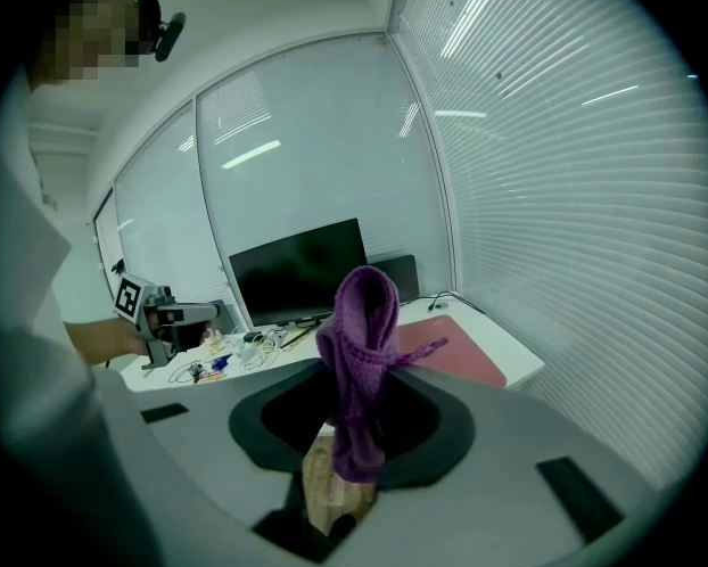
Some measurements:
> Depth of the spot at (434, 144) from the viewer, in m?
0.65 m
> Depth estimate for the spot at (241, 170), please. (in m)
0.71 m
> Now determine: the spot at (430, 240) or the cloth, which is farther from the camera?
the spot at (430, 240)
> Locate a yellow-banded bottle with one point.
no yellow-banded bottle in view
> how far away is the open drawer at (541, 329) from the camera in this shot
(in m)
can't see any open drawer
